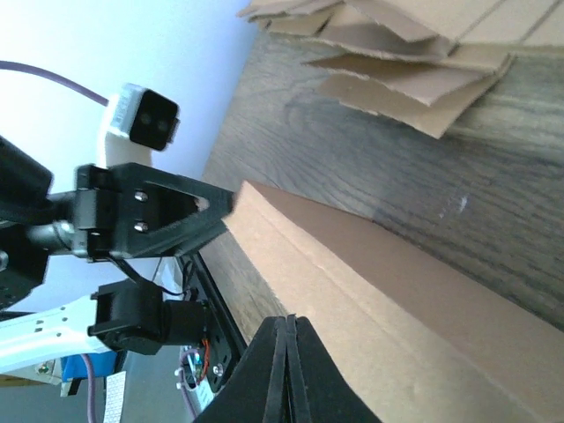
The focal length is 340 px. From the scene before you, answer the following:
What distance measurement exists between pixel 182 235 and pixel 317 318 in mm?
129

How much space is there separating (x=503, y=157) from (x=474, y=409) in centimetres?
19.1

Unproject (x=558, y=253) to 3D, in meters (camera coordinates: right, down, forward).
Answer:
(0.156, 0.024, 0.191)

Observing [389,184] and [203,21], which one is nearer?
[389,184]

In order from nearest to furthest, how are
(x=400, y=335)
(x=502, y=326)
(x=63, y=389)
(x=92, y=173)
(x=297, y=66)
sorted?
(x=400, y=335)
(x=502, y=326)
(x=92, y=173)
(x=297, y=66)
(x=63, y=389)

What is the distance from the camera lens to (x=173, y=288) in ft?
2.104

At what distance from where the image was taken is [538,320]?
183 millimetres

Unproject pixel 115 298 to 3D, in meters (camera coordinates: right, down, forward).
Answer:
(-0.206, 0.109, 0.428)

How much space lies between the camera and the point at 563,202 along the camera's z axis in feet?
0.637

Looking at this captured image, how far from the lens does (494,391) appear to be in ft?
0.279

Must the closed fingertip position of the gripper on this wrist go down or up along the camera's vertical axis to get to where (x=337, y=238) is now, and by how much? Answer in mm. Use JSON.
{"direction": "up", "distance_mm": 21}

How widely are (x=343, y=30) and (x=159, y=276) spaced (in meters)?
0.593

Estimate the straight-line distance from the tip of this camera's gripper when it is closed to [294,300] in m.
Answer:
0.055

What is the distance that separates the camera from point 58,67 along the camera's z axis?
1.833 feet

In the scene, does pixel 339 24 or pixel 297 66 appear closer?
pixel 339 24

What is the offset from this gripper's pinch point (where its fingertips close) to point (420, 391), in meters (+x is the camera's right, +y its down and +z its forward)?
(0.038, 0.017, 0.002)

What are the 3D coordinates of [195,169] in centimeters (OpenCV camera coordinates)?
(-18.2, -8.9, 73.5)

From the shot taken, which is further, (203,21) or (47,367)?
(47,367)

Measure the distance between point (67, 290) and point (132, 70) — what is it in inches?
18.67

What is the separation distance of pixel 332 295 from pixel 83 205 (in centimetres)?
18.5

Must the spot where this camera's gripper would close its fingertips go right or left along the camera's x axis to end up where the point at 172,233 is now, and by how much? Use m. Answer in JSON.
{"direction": "left", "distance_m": 0.075}

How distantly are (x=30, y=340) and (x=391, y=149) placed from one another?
451 mm

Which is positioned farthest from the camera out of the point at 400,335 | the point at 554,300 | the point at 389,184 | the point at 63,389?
the point at 63,389

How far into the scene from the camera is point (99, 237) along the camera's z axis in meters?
0.235

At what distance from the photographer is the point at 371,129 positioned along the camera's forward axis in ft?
1.082

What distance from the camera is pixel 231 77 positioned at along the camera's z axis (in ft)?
2.260

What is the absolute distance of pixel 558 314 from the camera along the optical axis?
185 mm
